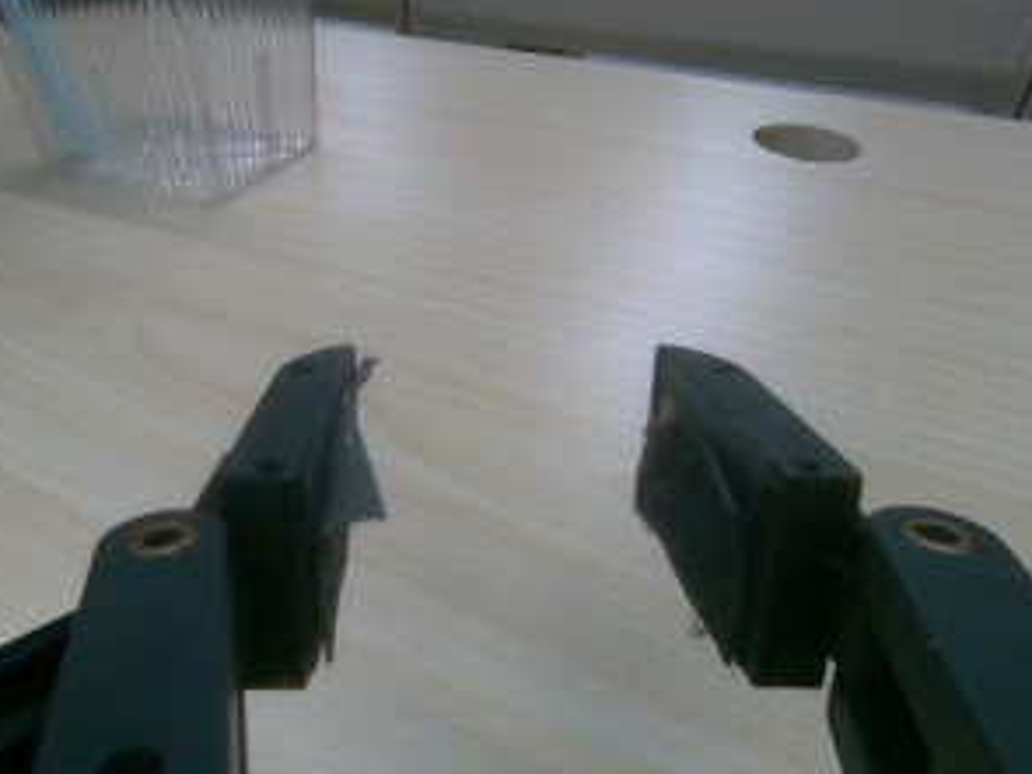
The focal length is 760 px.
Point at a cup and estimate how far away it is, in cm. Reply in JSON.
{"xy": [169, 54], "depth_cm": 27.1}
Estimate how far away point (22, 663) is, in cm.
6.1
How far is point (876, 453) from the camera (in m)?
0.198
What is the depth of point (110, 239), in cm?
28.5
